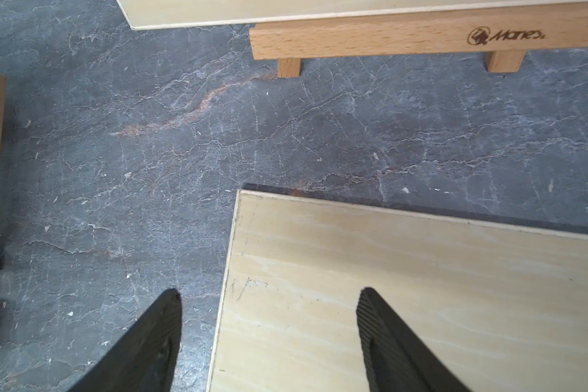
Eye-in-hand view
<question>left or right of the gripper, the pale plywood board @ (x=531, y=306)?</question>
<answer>right</answer>
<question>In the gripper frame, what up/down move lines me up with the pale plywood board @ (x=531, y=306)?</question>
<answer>6 centimeters down</answer>
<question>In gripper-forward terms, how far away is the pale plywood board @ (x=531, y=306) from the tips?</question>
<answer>5 centimeters</answer>
